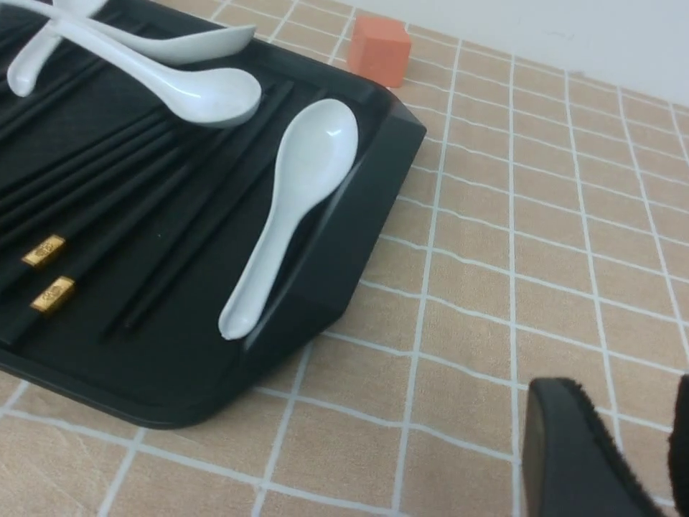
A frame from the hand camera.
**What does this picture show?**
It shows a black tray of white spoons and black chopsticks on a tan surface with white grid lines, with a small orange block nearby.

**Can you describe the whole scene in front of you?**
A black tray holding white spoons and black chopsticks sits on a tan surface marked with a grid of white lines. A small orange block stands just beyond the tray, and a pale wall or surface is visible at the top. Dark gripper fingers show at the lower right.

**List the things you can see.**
Black tray, white spoons, black chopsticks, orange block, gridded tan surface, dark gripper fingers.

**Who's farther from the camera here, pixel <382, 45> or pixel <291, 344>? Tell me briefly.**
Between pixel <382, 45> and pixel <291, 344>, the greater distance from the camera belongs to pixel <382, 45>.

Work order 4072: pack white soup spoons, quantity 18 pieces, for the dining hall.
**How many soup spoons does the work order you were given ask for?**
The work order asks for 18 pieces.

